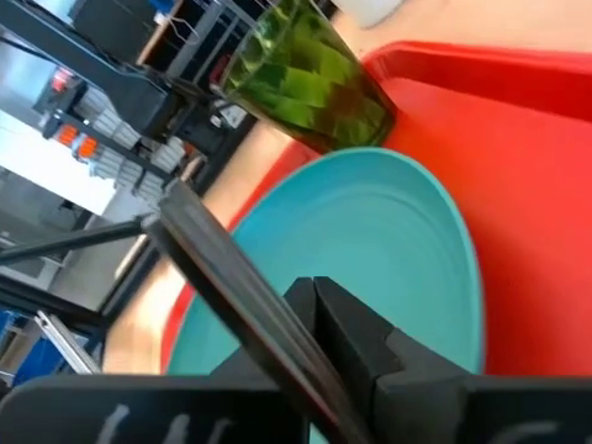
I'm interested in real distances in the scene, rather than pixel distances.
Question: distance between point column 454, row 263 and point column 300, row 160?
Answer: About 0.214 metres

Question: For this image, determine the depth of point column 454, row 263.
Answer: About 0.186 metres

Question: Point column 376, row 268 from point column 287, row 131, distance?
Answer: About 0.131 metres

Question: Who's farther from the camera here, point column 31, row 22 or point column 456, row 329?
Answer: Point column 31, row 22

Question: How much is the distance from point column 456, row 329 to point column 299, row 292?
Answer: About 0.108 metres

Question: In this picture, how far from the camera is point column 300, row 160?
Answer: About 0.374 metres

Question: From the camera's point of view, which is nearer: point column 299, row 292 or point column 287, row 131?
Answer: Point column 299, row 292

Question: What's the distance from my viewpoint to point column 376, row 268?
Answer: About 0.234 metres

